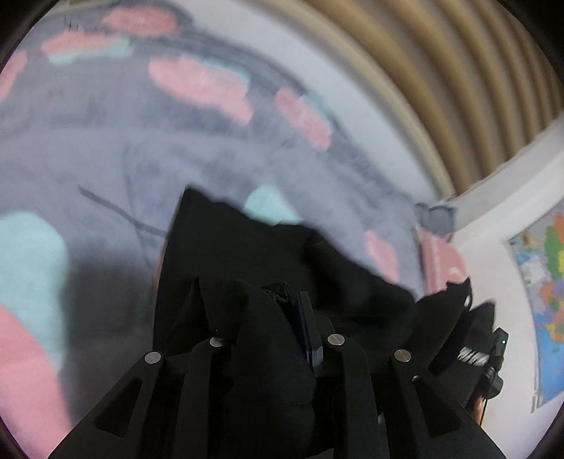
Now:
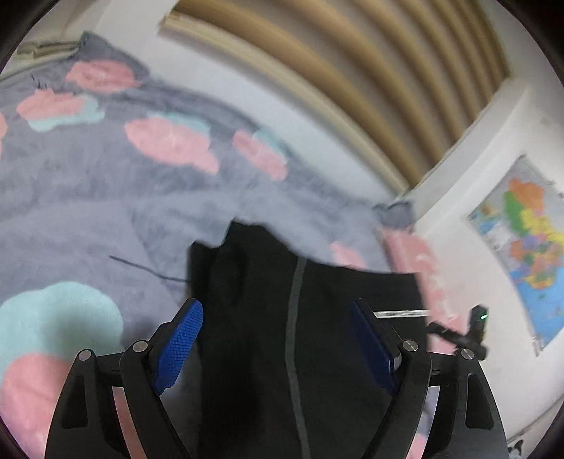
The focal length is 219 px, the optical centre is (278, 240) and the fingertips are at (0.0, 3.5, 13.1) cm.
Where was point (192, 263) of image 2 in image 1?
[177, 214]
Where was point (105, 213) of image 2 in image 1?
[94, 141]
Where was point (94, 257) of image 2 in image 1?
[61, 187]
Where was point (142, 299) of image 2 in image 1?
[100, 247]
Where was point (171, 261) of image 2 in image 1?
[154, 207]
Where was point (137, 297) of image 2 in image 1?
[95, 243]
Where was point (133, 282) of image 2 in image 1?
[95, 224]
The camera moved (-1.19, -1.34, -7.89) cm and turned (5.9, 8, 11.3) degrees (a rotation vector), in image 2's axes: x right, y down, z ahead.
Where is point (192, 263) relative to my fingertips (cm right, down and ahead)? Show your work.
Match in image 1: (177, 214)
Lens distortion: small
Corrected for the turn = (177, 214) rotated by (-5.9, -8, -11.3) degrees = (136, 260)
Shift in x = 136 − 192 = -56 px
Pixels from centre = 136 − 278 = -142 px
Depth = (focal length × move right − pixels from centre × move ahead) ÷ shift = (219 × (-1.19) − (-142) × (-7.89)) ÷ (-56) = (-260.61 − 1120.38) ÷ (-56) = -1380.99 ÷ (-56) = 24.7 cm
Right of the camera ≈ -10.3 cm
Down from the camera ≈ 2.8 cm
Offset = (right, down, depth) − fingertips = (-10.3, 2.8, 24.7) − (0.0, 3.5, 13.1) = (-10.3, -0.7, 11.6) cm
If I closed now, would that point be between the fingertips? no
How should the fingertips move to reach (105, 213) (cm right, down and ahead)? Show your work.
Match in image 1: (94, 141)
Lens distortion: too large to triangulate
Estimated depth ≈ 20.4 cm
Right of the camera ≈ -21.2 cm
Down from the camera ≈ -3.3 cm
Offset = (right, down, depth) − fingertips = (-21.2, -3.3, 20.4) − (0.0, 3.5, 13.1) = (-21.2, -6.8, 7.3) cm
If I closed now, would that point be between the fingertips? no
